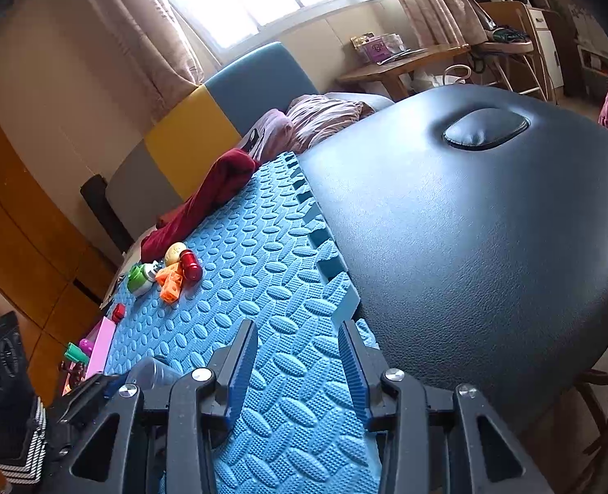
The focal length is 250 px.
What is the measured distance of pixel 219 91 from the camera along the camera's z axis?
0.87 metres

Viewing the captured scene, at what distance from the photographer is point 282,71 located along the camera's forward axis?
2.848ft

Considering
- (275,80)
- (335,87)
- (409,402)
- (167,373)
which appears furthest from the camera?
(335,87)

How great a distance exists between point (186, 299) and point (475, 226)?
32.0 cm

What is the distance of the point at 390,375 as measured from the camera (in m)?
0.07

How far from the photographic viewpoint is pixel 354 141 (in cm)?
40.5

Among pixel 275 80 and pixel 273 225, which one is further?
pixel 275 80

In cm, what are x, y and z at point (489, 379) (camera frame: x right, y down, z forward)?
(10.0, 6.9, 9.5)

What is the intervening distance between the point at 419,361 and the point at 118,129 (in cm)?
159.5

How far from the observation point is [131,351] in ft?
0.91

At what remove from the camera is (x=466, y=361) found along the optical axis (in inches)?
4.35

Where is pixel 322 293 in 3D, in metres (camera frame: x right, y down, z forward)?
(0.014, 0.035, 0.185)

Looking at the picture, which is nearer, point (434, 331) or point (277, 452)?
point (277, 452)

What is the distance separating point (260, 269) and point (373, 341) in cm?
14.3

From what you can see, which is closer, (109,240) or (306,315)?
(306,315)

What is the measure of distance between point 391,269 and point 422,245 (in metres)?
0.04

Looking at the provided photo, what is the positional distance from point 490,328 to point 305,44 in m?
1.45

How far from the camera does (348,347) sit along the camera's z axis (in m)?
0.10

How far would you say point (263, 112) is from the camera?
3.036 ft

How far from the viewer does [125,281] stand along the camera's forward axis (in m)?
0.55

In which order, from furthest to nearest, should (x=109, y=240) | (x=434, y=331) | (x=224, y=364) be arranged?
(x=109, y=240), (x=434, y=331), (x=224, y=364)

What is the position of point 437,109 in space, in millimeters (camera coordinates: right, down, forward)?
(251, -261, 377)

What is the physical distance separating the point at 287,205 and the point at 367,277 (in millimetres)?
164
